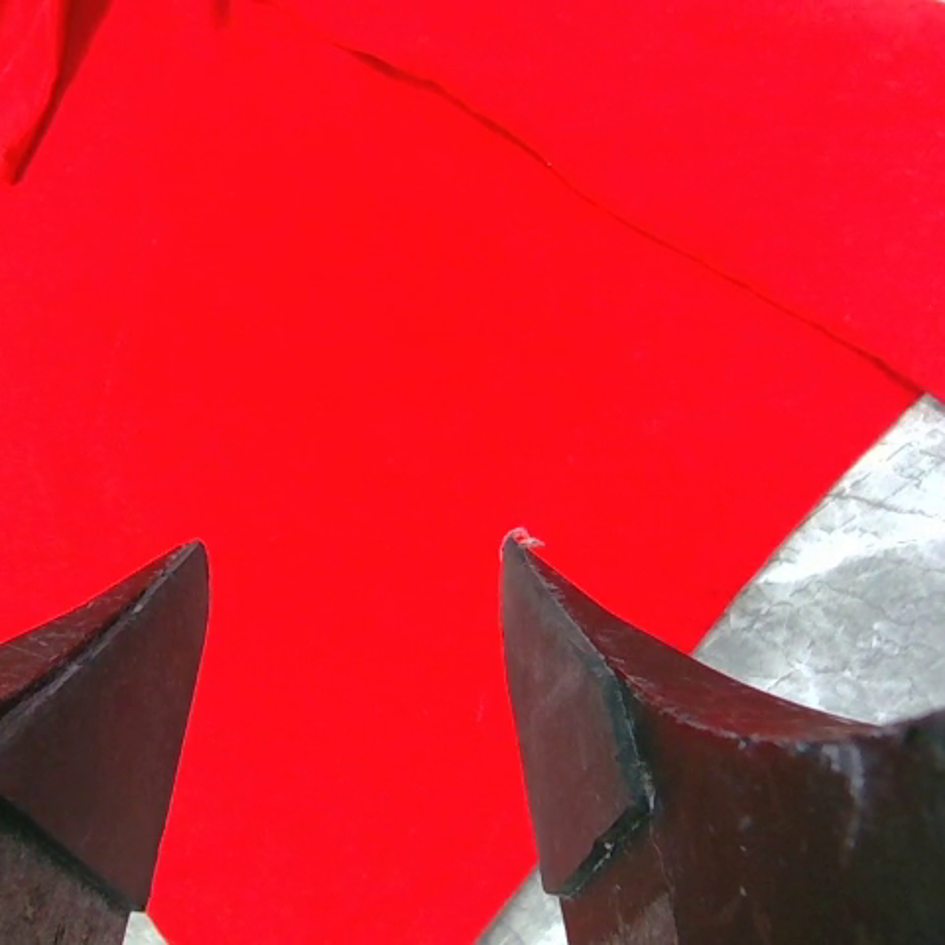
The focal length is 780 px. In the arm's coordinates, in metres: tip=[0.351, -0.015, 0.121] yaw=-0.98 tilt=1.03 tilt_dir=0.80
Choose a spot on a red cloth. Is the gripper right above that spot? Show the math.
Red cloth: pixel (280, 314)
Where the gripper would land: (471, 563)
Gap right in the image ≈ -0.069 m
Gap up in the image ≈ 0.089 m
Image right, in the arm's axes = (cos(yaw), sin(yaw)) = (cos(-0.98), sin(-0.98)) = (0.557, -0.830)
Image up, in the arm's axes = (-sin(yaw), cos(yaw)) = (0.830, 0.557)
Move = gap right × image right + gap up × image up = -0.069 × (0.557, -0.830) + 0.089 × (0.830, 0.557) = (0.035, 0.107) m
Target = tip + move = (0.351, -0.015) + (0.035, 0.107) = (0.386, 0.092) m
Length of the move = √(0.035² + 0.107²) = 0.113 m
Lined up (within 0.02 m)? 0.113 ≥ 0.02, so no
